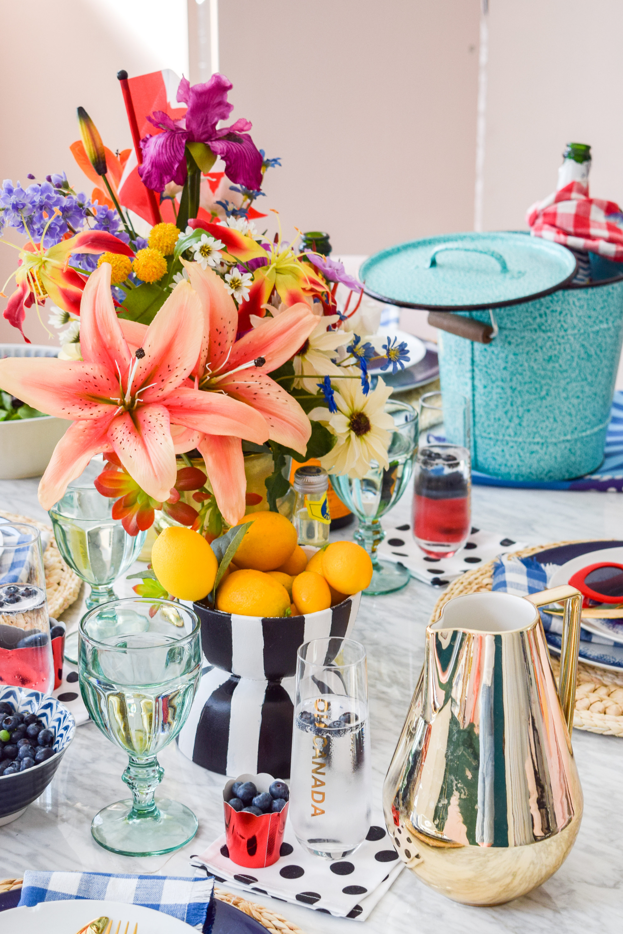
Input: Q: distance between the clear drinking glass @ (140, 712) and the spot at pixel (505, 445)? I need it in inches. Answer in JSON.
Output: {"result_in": 28.8}
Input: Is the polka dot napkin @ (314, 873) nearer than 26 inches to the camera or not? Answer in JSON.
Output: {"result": false}
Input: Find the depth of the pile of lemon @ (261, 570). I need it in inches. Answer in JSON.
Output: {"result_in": 39.5}
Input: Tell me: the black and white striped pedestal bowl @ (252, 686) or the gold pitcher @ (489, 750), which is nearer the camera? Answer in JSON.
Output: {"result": "gold pitcher"}
